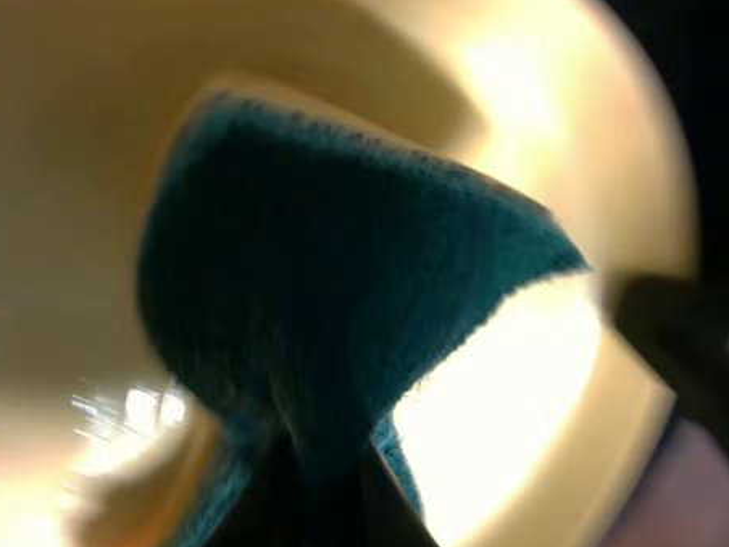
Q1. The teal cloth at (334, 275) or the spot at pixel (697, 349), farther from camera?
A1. My answer is the spot at pixel (697, 349).

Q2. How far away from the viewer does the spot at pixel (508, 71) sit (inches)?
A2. Maybe 4.5 inches.

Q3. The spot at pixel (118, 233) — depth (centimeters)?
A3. 9.2 centimeters from the camera.

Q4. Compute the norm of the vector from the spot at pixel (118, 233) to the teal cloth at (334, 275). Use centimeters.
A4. About 4.0 centimeters.

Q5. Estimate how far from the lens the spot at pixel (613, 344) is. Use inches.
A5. Looks like 6.0 inches.

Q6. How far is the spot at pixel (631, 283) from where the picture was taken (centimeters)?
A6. Roughly 13.4 centimeters.

